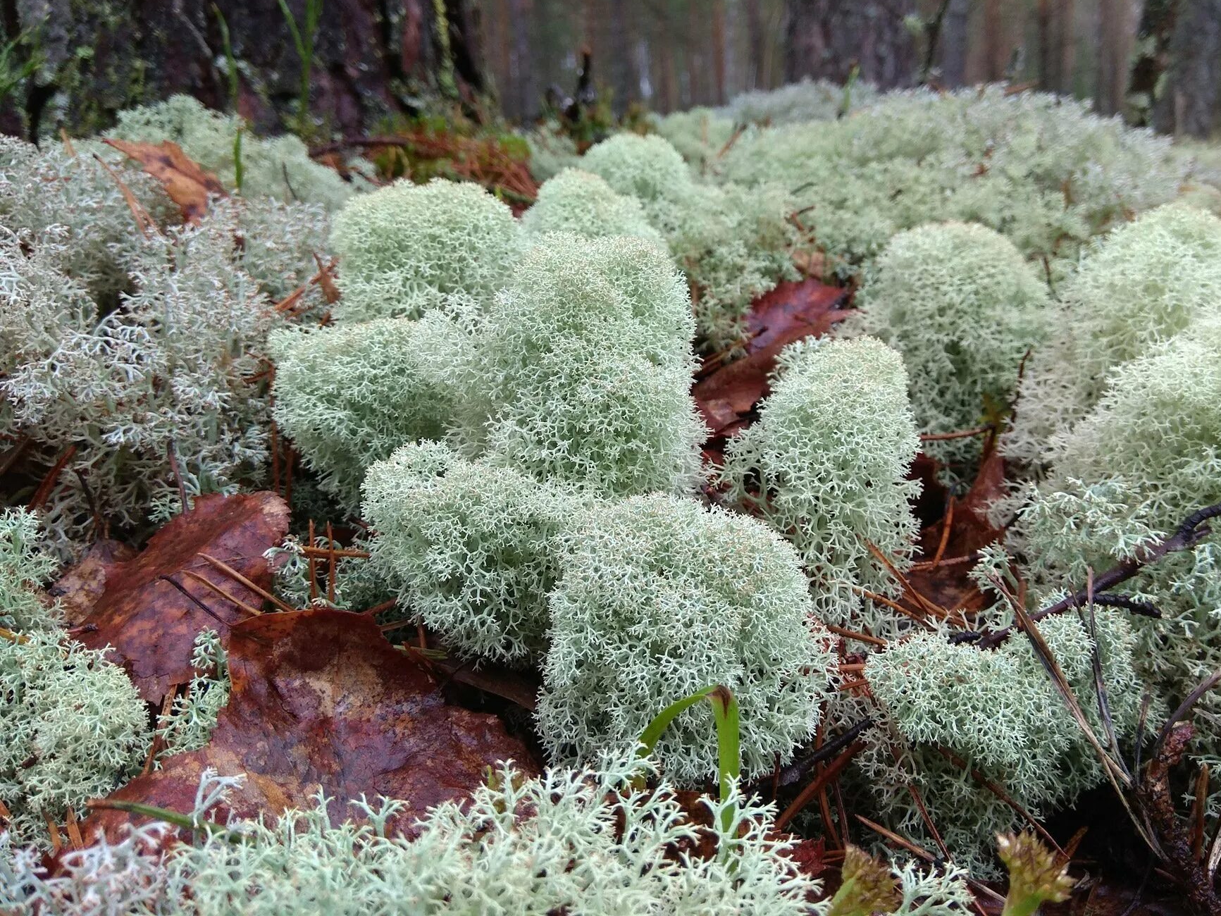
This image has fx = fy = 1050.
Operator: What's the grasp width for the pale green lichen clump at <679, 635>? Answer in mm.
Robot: 55
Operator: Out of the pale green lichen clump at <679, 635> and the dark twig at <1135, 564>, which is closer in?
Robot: pale green lichen clump
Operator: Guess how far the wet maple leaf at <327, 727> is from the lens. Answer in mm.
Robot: 213
